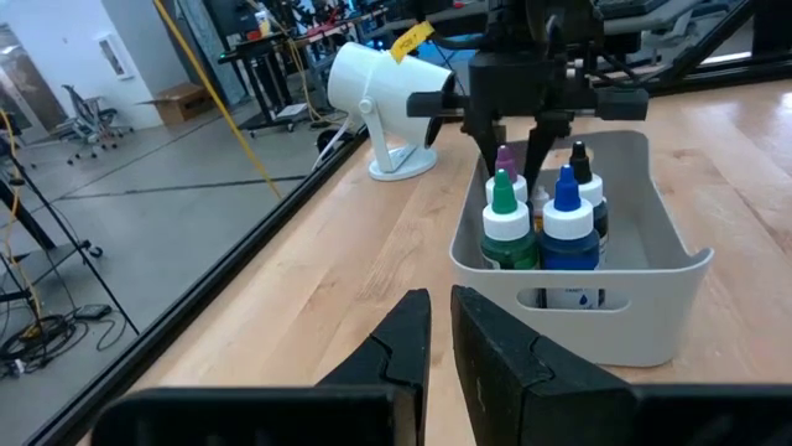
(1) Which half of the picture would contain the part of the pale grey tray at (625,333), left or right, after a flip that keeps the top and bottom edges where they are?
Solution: left
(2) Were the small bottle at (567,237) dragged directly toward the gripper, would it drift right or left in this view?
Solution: left
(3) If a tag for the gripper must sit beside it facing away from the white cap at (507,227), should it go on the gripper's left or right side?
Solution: left
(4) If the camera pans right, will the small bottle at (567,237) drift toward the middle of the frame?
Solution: yes
